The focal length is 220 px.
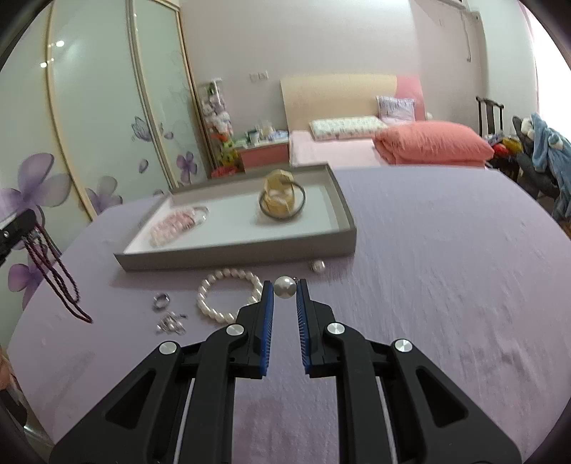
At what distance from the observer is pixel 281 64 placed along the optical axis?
168.2 cm

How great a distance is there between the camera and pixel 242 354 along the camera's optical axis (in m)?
0.067

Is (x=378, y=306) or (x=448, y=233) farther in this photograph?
(x=448, y=233)

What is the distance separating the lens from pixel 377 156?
4.192 ft

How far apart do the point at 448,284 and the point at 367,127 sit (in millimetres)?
1761

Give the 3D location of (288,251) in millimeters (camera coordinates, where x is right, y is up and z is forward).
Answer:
(4, -20, 226)

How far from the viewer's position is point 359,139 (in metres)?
1.602

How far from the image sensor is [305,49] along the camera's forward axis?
61.88 inches

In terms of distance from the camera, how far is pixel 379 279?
19.8cm

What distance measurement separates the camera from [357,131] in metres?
1.591

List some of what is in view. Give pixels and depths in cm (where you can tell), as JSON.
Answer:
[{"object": "purple table cloth", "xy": [428, 268], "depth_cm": 19.4}, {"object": "loose pearl", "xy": [318, 266], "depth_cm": 21.9}, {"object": "grey tray", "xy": [232, 255], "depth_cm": 23.1}, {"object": "silver ring", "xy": [161, 301]}, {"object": "white pearl bracelet", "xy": [228, 296]}]

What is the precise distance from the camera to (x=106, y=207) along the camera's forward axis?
0.868 metres

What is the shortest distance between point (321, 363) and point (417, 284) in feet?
0.548

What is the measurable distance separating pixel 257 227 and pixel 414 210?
0.226 metres

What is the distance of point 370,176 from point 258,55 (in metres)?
2.075

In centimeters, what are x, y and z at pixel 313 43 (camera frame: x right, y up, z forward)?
(26.8, 181.4, 152.6)

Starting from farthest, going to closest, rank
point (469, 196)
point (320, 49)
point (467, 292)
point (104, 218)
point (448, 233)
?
1. point (320, 49)
2. point (104, 218)
3. point (469, 196)
4. point (448, 233)
5. point (467, 292)

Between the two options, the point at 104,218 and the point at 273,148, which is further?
the point at 273,148
